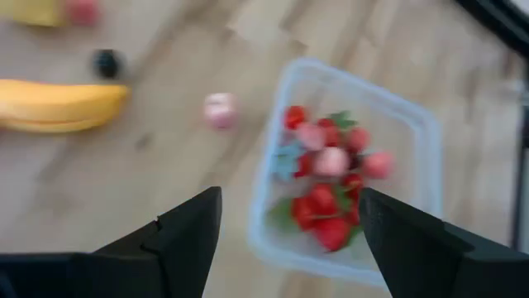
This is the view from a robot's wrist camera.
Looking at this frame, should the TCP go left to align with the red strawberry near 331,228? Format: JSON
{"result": false}
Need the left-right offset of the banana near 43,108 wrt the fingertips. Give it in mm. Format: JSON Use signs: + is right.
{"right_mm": -170}
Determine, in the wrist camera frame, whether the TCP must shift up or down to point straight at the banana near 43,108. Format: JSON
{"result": "up"}
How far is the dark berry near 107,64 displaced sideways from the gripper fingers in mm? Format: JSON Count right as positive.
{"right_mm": -145}
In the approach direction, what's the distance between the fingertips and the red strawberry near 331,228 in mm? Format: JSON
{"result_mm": 109}
